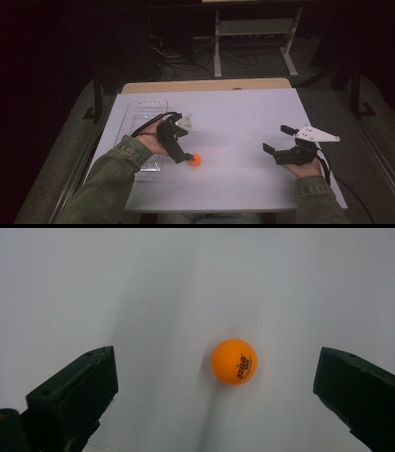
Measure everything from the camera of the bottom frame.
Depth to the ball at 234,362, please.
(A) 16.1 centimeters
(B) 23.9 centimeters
A

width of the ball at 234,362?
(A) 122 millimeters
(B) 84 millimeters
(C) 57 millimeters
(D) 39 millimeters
D

